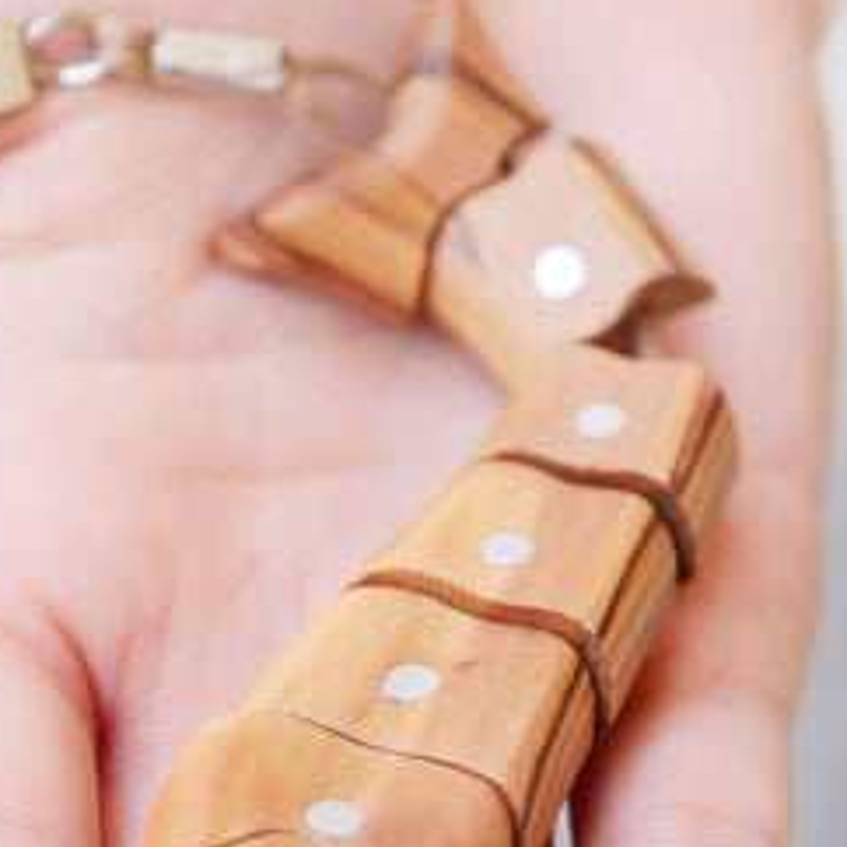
Input: Between the point at 190,29 and the wooden fish keychain @ 460,603, which is further from where the shot was taken?
Output: The point at 190,29
Input: The metal clasp @ 183,61 — depth?
Output: 270 millimeters
Input: I'd like to know which is nearer the camera: the point at 75,365 or the point at 15,785.
Output: The point at 15,785
Input: What's the camera depth reading for the point at 271,330?
Output: 267 millimeters
Input: For the log: distance between the wooden fish keychain @ 460,603 and the metal clasp @ 183,61?
Output: 64 millimeters
Input: Measure the point at 271,330 to the point at 190,29, straight line.
Output: 29 millimeters
Input: How far is the point at 15,785 to the point at 75,365?
Output: 46 millimeters
